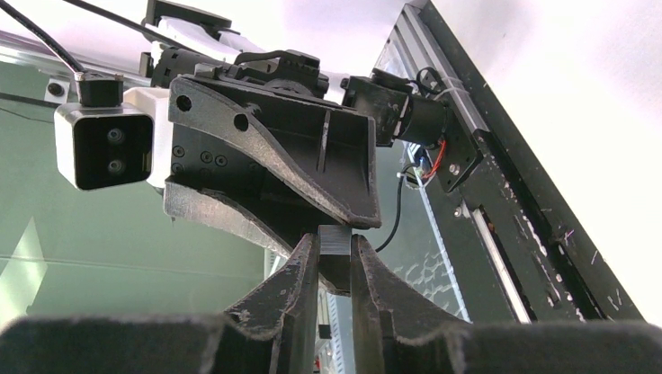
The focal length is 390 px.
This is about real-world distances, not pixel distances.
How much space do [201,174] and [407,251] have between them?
40.0 centimetres

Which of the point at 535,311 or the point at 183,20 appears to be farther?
the point at 183,20

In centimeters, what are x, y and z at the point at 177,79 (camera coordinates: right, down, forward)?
(-7.2, -5.1, 18.5)

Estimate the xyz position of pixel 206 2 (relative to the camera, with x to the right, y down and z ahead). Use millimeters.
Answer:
(-215, -319, 676)

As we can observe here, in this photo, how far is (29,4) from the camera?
0.682m

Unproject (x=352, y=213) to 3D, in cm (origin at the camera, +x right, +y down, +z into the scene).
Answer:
(0.8, 1.0, 14.3)

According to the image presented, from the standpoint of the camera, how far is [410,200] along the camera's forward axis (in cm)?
57.7

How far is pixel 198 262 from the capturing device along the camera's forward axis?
1.369 meters

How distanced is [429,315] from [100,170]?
195 millimetres

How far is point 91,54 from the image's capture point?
0.759 m

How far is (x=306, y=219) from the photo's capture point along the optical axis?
0.194 metres

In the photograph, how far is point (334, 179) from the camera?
0.163 meters

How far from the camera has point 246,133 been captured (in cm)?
17.7

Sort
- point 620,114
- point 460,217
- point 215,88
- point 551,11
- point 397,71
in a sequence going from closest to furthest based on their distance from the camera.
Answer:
point 215,88, point 620,114, point 551,11, point 460,217, point 397,71

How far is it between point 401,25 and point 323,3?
149mm

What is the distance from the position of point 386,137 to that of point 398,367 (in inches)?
17.30

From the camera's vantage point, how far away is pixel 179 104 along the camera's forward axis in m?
0.188

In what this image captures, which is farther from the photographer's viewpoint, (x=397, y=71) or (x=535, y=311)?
(x=397, y=71)

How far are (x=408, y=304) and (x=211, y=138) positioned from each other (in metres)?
0.159

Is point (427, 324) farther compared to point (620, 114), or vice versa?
point (620, 114)

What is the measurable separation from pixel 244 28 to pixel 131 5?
19.1cm

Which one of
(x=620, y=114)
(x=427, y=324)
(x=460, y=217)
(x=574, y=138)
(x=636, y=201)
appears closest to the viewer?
(x=427, y=324)

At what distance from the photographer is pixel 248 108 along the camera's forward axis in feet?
0.616
